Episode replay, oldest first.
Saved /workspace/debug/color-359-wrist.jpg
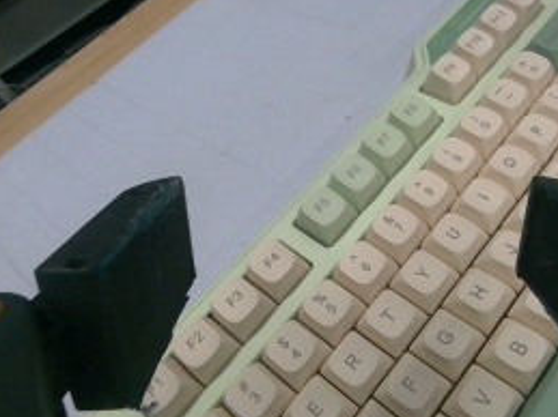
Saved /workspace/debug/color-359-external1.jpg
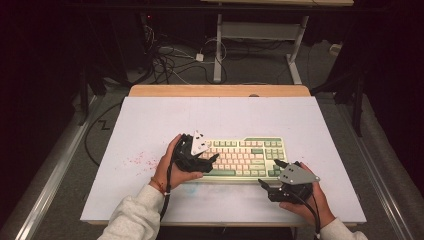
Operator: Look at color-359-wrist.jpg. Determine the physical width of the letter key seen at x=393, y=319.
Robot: 1.7 cm
